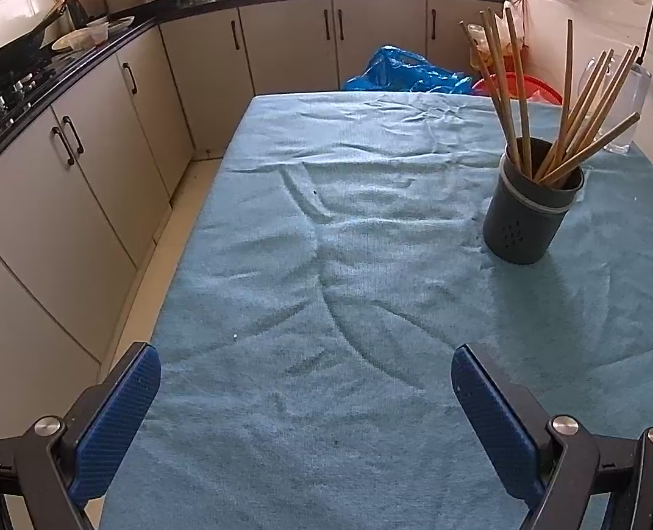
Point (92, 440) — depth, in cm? 6.8
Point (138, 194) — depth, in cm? 123.5
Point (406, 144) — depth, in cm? 48.1
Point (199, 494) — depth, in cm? 22.0
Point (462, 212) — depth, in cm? 39.2
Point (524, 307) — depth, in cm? 30.9
